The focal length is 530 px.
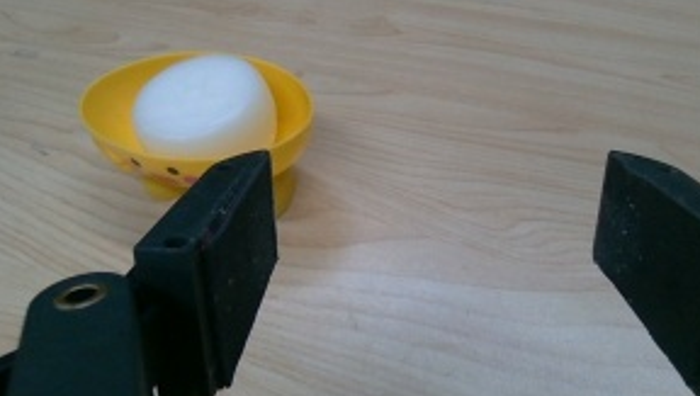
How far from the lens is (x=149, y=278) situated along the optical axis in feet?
0.229

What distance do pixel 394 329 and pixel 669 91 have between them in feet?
0.712

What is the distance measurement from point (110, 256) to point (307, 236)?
10.2 cm

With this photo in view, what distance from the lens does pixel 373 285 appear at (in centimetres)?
24.7

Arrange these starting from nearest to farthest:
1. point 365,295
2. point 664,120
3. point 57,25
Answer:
point 365,295
point 664,120
point 57,25

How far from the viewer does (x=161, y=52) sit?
15.60 inches

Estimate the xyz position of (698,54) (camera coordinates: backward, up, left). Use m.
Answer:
(-0.311, 0.090, -0.220)

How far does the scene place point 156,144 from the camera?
0.245m

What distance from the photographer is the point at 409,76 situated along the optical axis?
0.336 metres

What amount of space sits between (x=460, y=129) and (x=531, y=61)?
0.252 ft

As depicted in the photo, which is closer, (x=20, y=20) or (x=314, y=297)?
(x=314, y=297)

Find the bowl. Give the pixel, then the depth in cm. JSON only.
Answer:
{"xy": [292, 120], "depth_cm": 26.2}

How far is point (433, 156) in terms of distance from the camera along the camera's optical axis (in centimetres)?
29.0

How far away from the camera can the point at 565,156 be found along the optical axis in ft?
0.906

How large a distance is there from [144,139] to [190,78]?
0.036 m

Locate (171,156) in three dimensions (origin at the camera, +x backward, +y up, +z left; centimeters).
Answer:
(-24.2, 1.9, 7.9)

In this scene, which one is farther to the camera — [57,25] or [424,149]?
[57,25]

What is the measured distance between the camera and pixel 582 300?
0.739ft
